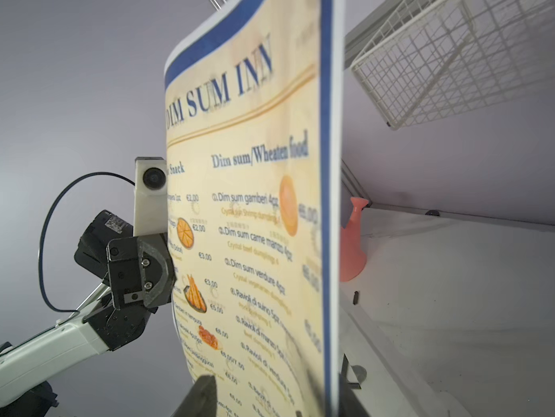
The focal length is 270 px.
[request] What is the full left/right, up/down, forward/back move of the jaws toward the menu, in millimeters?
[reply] It needs 5 millimeters left, 92 millimeters up and 35 millimeters forward.
